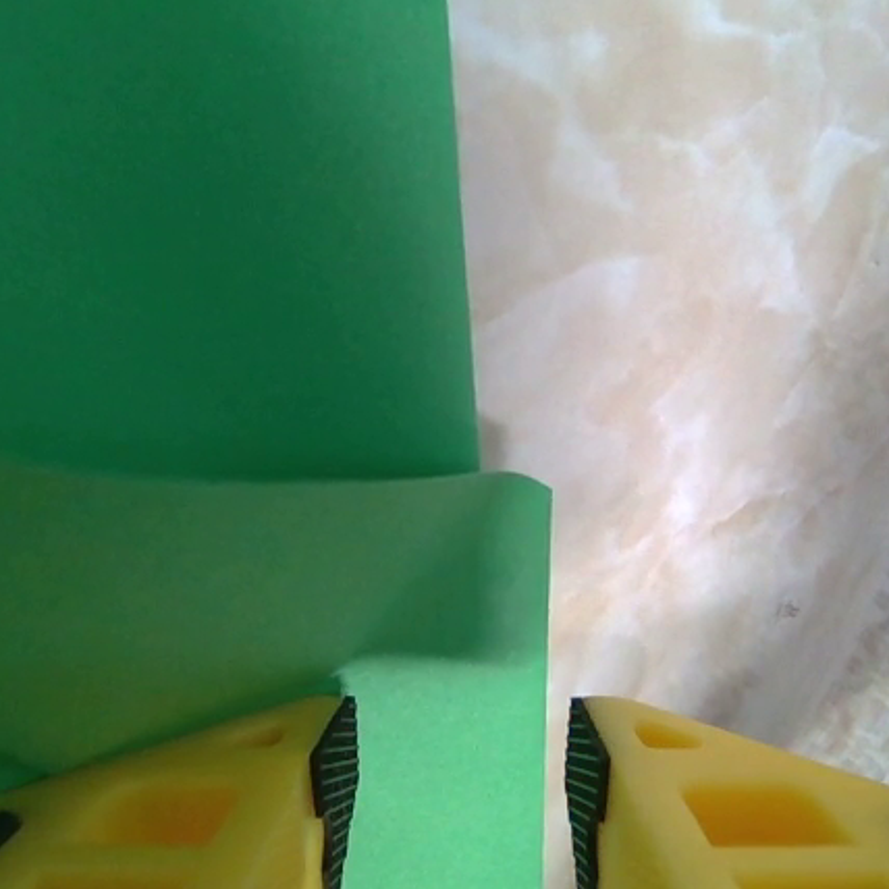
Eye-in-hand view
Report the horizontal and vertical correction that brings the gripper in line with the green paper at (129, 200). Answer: Left: 2.4 cm, up: 6.2 cm.
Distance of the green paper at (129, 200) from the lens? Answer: Approximately 5.8 cm.
